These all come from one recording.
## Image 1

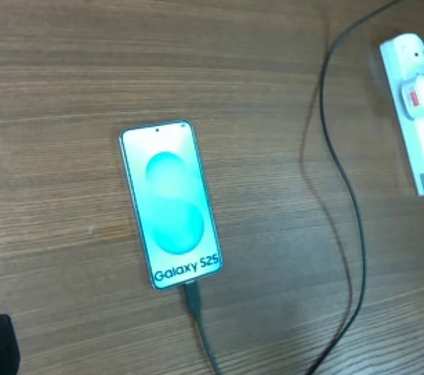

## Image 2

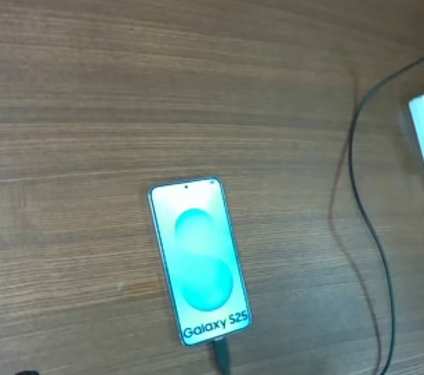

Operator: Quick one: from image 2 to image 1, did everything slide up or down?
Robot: up
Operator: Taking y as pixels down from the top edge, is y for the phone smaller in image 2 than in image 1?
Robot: no
